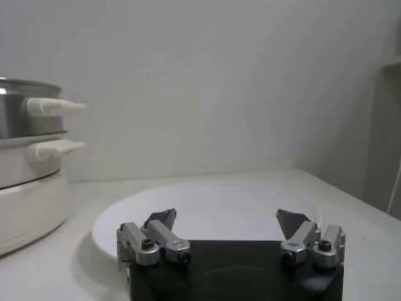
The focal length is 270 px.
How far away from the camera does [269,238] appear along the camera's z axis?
33.0 cm

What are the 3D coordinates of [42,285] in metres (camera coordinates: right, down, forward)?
(-0.159, 0.137, 0.280)

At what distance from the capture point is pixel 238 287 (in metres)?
0.124

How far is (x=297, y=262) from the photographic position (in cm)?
14.2

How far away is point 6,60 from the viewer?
2.315ft

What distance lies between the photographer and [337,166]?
2.416 ft

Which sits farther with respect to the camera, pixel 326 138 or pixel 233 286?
pixel 326 138

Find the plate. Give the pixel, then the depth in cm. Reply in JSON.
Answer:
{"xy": [220, 204], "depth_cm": 47.0}

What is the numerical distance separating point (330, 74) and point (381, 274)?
0.574 m

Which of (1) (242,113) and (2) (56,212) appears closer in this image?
(2) (56,212)

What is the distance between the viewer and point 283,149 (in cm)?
72.8

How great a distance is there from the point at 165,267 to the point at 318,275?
0.078 metres

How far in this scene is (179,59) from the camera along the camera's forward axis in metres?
0.696

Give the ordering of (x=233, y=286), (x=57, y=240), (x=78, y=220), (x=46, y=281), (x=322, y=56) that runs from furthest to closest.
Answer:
1. (x=322, y=56)
2. (x=78, y=220)
3. (x=57, y=240)
4. (x=46, y=281)
5. (x=233, y=286)

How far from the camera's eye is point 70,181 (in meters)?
0.747

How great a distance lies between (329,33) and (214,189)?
0.509 m

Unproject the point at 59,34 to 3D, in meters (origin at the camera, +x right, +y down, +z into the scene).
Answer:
(-0.353, -0.290, 0.698)

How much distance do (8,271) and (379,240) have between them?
434 millimetres
